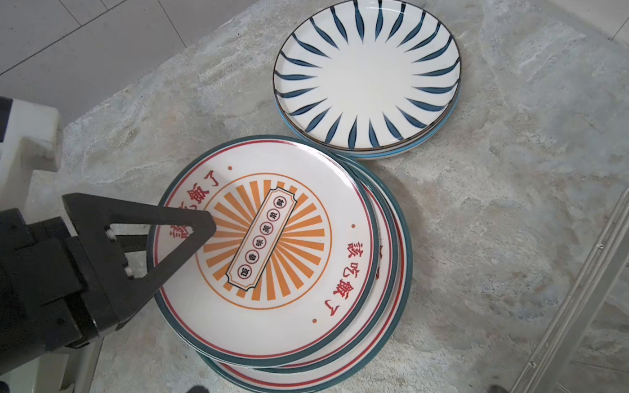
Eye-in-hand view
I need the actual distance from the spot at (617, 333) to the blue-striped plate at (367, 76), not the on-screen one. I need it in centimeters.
roughly 32.1 cm
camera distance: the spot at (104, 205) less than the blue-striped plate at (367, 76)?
yes
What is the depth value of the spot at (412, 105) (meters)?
Depth: 0.321 m.
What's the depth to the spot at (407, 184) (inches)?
Estimated at 11.9 in.
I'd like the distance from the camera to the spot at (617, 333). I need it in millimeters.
Somewhere near 213 mm.
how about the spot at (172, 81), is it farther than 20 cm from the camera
yes
